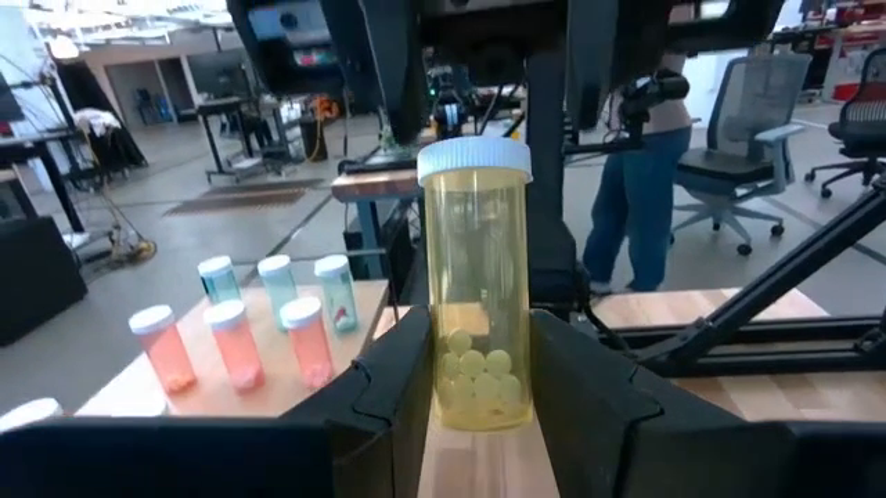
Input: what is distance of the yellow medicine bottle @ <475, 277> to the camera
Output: 0.096 meters
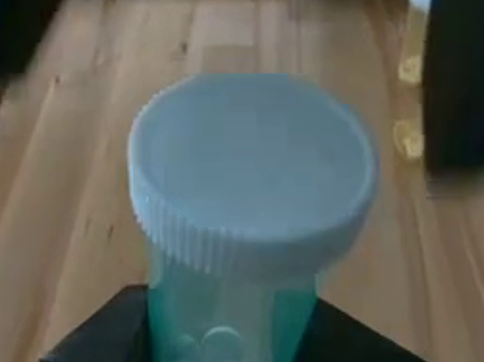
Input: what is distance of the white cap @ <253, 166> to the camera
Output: 0.068 meters
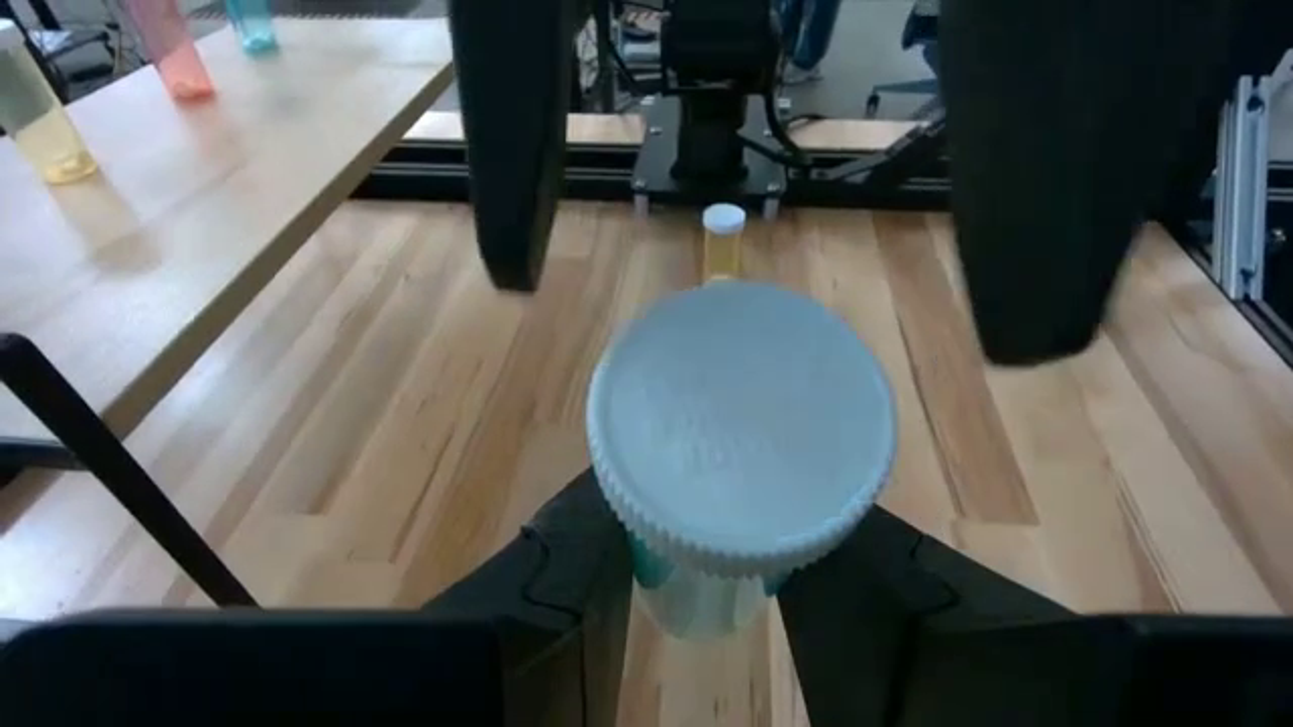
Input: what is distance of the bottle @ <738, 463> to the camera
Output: 0.059 meters
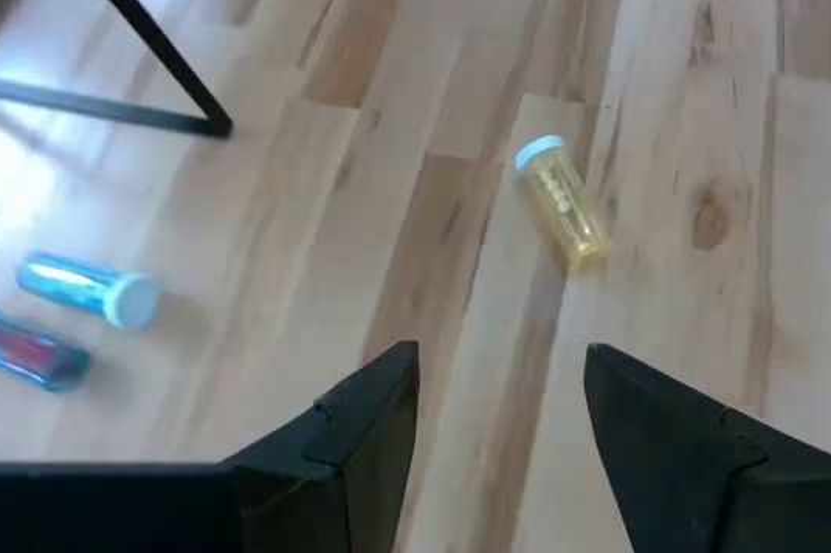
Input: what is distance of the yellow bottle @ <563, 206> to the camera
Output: 0.248 meters
